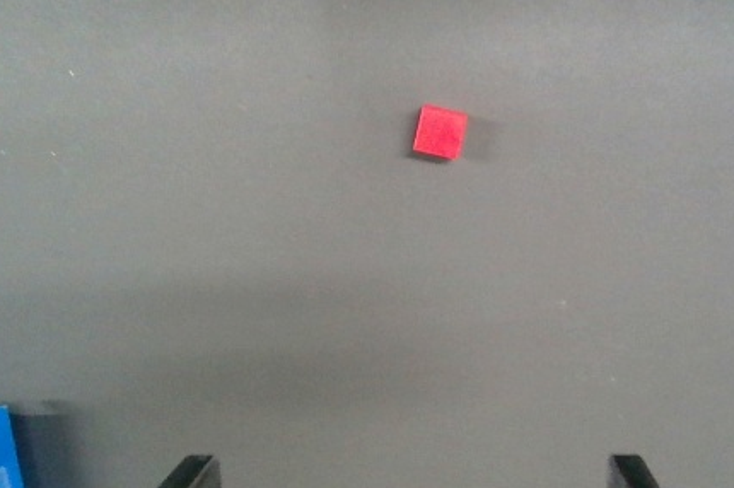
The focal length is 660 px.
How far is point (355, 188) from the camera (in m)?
0.56
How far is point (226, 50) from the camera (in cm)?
53.3
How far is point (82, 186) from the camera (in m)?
0.56
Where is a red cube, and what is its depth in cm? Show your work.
Pixel: (441, 132)
Endpoints: (413, 128), (465, 138)
Size in the image = sqrt((465 - 413)^2 + (138 - 128)^2) = 53 px
Real size: about 4.3 cm
Distance from the camera = focal length * real size / size in the image = 660 * 4.3 / 53 = 53.5 cm
